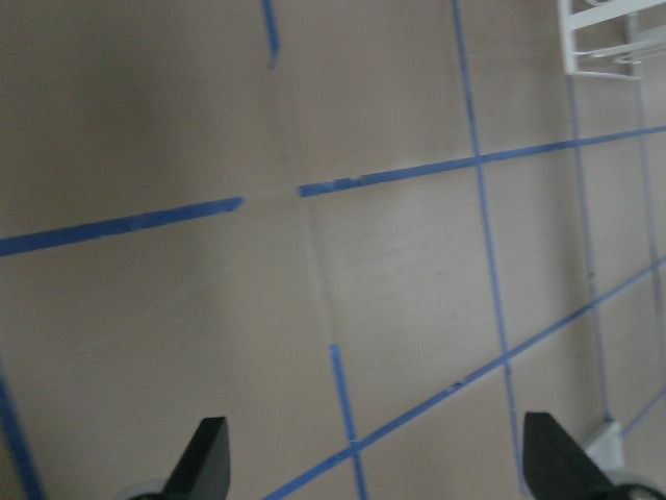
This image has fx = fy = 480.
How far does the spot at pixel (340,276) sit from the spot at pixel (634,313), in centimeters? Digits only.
61.7

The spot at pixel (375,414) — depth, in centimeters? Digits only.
46.4

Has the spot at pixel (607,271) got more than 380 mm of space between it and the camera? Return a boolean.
true

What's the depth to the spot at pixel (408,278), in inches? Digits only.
19.0

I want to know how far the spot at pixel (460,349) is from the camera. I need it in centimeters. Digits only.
53.5

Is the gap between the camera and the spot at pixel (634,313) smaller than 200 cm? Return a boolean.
true

